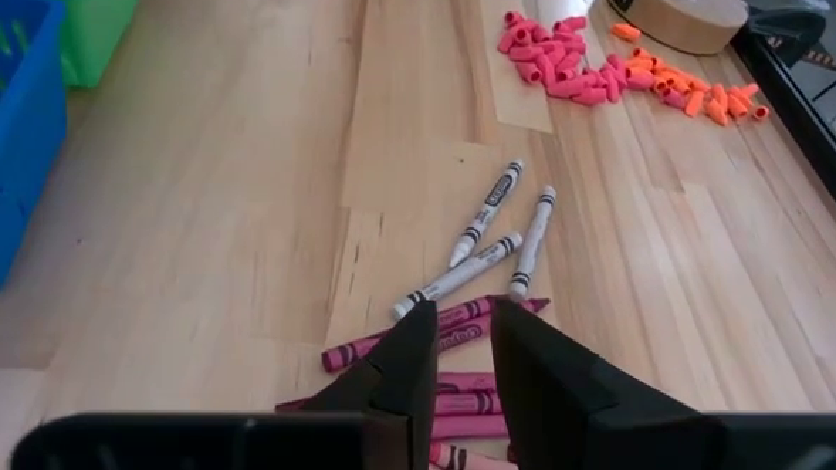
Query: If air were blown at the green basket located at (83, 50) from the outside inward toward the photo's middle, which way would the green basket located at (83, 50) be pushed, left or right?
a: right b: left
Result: a
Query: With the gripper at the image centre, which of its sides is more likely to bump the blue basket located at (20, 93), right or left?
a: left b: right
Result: a
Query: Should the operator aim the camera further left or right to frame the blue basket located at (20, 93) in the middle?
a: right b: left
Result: b
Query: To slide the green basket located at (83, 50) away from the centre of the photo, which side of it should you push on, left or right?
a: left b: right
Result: b
